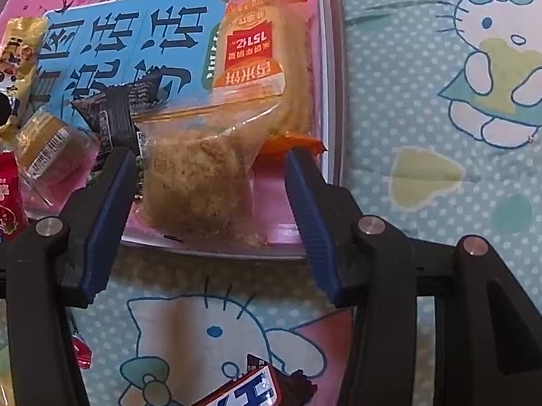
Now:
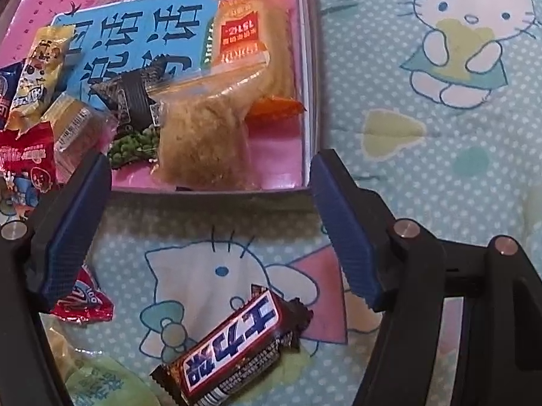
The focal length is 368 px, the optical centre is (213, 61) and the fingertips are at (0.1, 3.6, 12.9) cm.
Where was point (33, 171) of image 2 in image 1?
out of view
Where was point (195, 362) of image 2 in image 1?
out of view
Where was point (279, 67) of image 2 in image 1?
[295, 92]
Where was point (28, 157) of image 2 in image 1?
out of view
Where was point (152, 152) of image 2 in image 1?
[138, 186]
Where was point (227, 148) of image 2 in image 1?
[226, 197]
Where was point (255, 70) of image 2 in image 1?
[266, 96]
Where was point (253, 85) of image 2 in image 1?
[262, 122]
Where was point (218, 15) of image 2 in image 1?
[224, 21]
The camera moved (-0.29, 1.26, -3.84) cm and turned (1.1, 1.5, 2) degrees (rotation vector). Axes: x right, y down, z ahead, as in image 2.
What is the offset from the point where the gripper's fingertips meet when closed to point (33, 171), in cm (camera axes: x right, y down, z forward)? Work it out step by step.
Same point in image 1: out of view, so can't triangulate
Depth ≈ 15.8 cm
Right of the camera ≈ -8.8 cm
Down from the camera ≈ 5.4 cm
From the fingertips = (right, down, depth) - fingertips = (-8.8, 5.4, 15.8) - (0.1, 3.6, 12.9) = (-8.9, 1.8, 2.9) cm
Between the fingers? no
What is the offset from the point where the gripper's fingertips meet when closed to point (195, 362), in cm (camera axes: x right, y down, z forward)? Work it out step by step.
Same point in image 1: out of view, so can't triangulate
Depth ≈ 12.0 cm
Right of the camera ≈ -0.8 cm
Down from the camera ≈ 13.2 cm
From the fingertips = (right, down, depth) - fingertips = (-0.8, 13.2, 12.0) - (0.1, 3.6, 12.9) = (-0.9, 9.6, -0.9) cm
Between the fingers? no
